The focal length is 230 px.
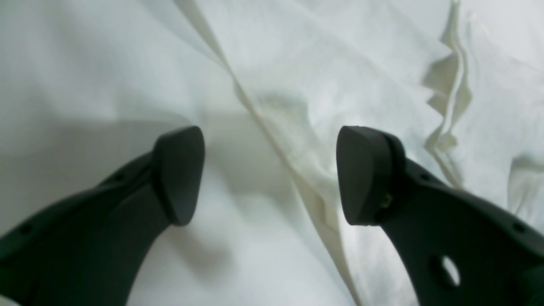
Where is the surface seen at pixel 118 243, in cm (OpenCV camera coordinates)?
(-4.5, 2.5, 6.5)

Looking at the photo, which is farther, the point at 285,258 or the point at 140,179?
the point at 285,258

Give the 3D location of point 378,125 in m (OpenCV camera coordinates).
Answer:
(0.062, -0.018, 0.139)

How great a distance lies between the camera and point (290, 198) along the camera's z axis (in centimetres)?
11.5

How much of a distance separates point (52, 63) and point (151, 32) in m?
0.045

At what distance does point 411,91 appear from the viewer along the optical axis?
14.9 centimetres

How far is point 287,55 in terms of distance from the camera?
13.1 centimetres

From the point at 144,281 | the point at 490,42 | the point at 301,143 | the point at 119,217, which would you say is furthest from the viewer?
the point at 490,42

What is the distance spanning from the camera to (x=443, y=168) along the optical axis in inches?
5.66

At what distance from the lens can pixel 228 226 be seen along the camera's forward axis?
106 millimetres

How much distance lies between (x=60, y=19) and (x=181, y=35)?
5.3cm

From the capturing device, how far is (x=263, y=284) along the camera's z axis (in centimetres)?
10.4

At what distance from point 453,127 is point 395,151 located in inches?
4.27

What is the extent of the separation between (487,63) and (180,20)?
0.225 meters

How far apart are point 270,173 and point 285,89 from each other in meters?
0.047

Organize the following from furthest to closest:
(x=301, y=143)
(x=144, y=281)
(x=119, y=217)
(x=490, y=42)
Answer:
(x=490, y=42) → (x=301, y=143) → (x=144, y=281) → (x=119, y=217)

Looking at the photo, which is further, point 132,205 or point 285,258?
point 285,258

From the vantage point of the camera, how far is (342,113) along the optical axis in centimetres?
13.4

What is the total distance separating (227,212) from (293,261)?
39mm

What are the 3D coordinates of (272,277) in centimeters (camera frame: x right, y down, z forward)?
(-0.2, 5.6, 10.6)

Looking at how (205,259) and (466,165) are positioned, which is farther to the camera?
(466,165)

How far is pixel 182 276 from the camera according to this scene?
98mm

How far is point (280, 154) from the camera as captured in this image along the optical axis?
0.391 ft
